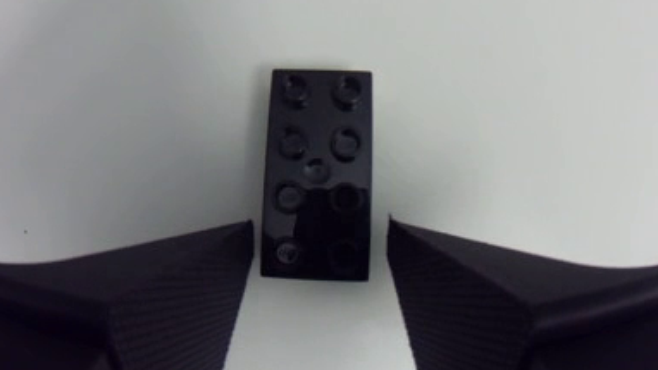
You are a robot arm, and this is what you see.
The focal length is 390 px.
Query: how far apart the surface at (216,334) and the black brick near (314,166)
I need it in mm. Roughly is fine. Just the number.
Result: 56
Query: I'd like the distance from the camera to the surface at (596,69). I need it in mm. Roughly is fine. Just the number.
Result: 135
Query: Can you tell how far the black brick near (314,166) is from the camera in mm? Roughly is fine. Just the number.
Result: 115
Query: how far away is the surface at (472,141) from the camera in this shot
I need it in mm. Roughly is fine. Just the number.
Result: 133
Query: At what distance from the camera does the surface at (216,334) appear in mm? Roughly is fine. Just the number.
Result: 82
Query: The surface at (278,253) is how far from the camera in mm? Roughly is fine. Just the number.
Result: 110
